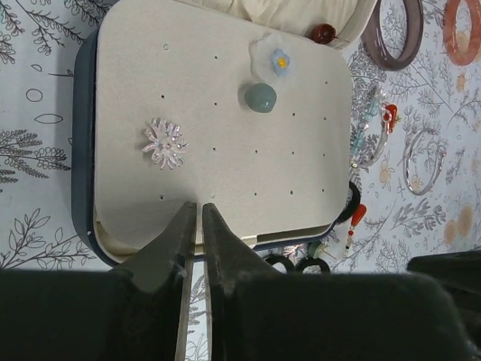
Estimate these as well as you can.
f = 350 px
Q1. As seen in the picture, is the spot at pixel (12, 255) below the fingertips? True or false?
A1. True.

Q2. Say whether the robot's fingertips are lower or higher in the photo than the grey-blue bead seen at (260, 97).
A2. Lower.

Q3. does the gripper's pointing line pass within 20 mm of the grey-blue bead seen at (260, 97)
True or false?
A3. False.

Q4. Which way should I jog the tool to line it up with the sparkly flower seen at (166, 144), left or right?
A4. Left.

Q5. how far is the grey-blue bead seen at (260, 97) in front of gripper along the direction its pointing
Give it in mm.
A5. 47 mm.

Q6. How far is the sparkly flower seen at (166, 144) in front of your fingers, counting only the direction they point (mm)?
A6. 18 mm.

